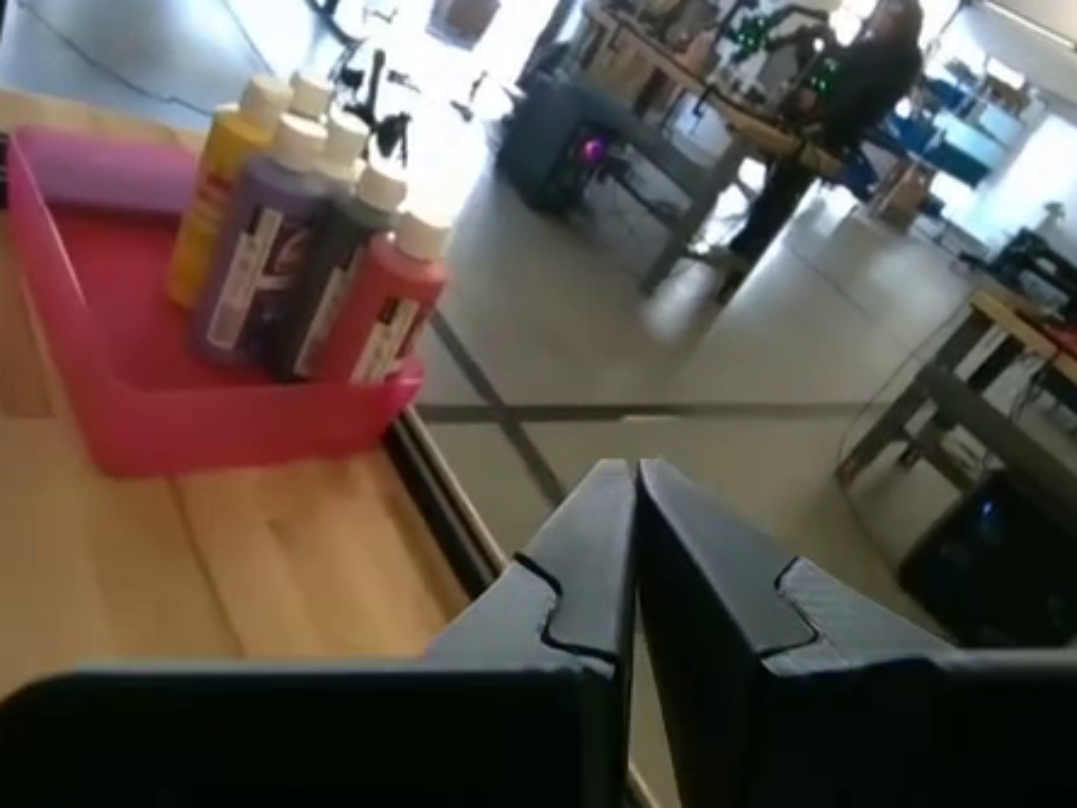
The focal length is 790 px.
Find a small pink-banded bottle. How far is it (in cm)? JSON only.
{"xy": [403, 275], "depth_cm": 43.8}
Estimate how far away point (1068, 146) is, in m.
4.693
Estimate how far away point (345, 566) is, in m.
0.432
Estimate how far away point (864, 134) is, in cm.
364.5
